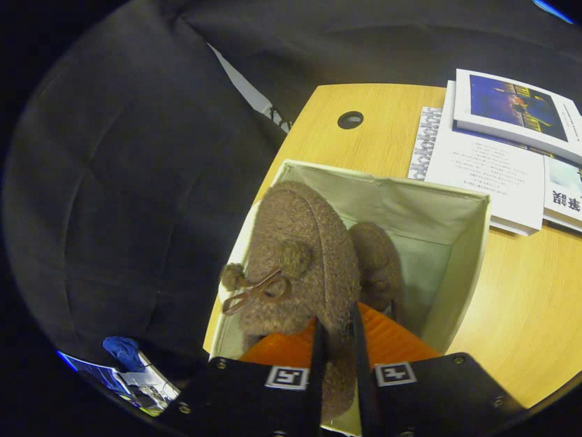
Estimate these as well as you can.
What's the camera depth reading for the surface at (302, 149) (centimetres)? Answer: 48.5
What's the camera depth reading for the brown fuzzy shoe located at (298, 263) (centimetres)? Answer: 13.3
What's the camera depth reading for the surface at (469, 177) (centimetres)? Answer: 21.5
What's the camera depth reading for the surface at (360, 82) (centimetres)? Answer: 50.5
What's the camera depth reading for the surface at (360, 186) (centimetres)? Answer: 21.0
